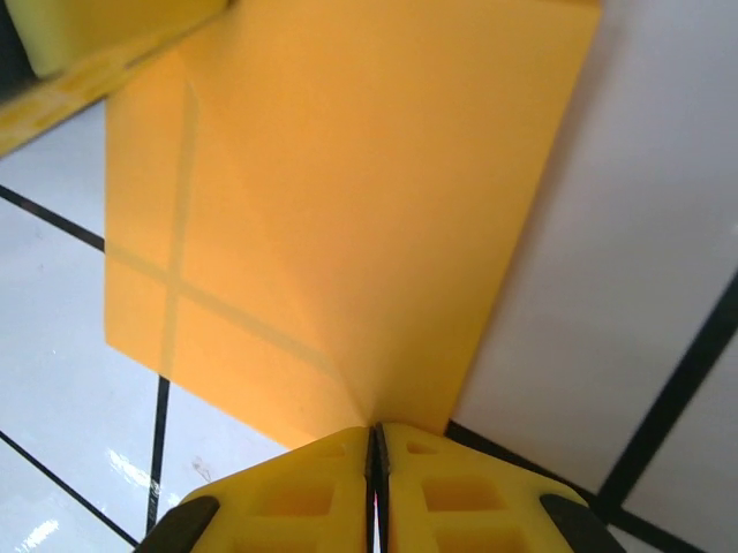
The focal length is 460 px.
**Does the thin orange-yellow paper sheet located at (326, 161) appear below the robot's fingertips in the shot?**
No.

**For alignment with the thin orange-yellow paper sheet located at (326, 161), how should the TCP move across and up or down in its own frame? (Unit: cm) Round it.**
1 centimeter to the left / 5 centimeters up.

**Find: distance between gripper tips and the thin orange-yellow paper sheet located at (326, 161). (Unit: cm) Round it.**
6 centimeters.

